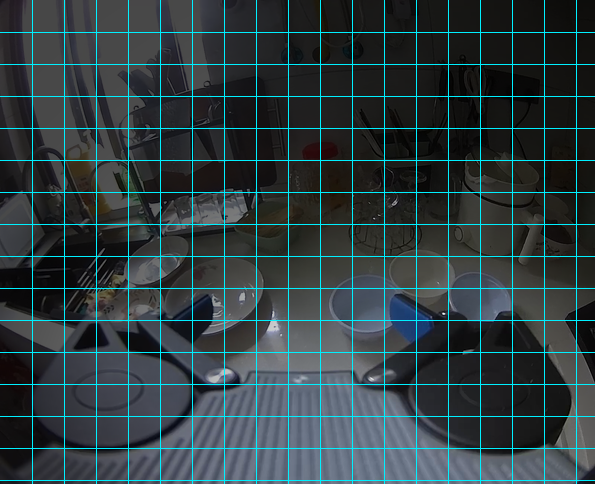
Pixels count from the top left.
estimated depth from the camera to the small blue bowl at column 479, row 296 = 40.6 cm
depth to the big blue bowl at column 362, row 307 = 45.4 cm
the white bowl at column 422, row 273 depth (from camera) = 48.5 cm
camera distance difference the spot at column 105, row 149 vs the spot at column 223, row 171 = 15.4 cm
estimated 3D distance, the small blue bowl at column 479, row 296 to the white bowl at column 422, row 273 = 12.4 cm
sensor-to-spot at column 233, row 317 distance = 46.8 cm
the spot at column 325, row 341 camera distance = 40.9 cm
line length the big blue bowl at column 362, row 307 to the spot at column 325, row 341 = 9.2 cm
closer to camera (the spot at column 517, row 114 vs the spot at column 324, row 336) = The spot at column 324, row 336
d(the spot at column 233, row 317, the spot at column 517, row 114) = 99.1 cm
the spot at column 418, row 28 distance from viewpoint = 53.9 cm
